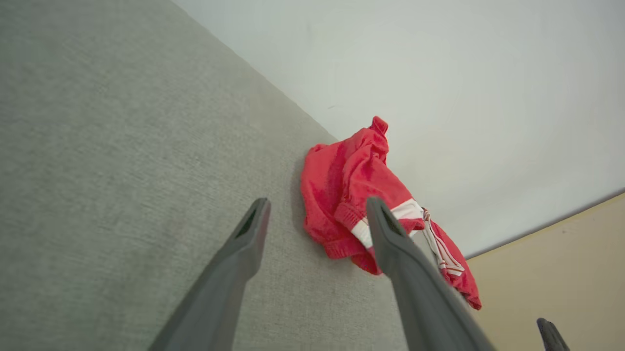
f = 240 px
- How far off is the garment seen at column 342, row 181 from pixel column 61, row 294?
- 19.5 centimetres
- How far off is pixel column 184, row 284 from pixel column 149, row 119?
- 11.4 centimetres
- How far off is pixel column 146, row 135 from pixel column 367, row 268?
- 20.3 centimetres
